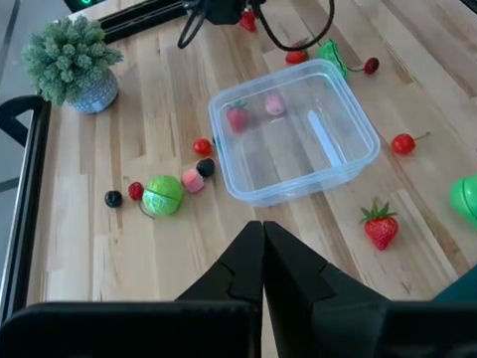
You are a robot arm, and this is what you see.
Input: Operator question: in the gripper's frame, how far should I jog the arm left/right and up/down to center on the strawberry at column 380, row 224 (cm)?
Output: right 13.4; down 9.7
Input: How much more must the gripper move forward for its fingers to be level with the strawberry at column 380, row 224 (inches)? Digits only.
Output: 7.8
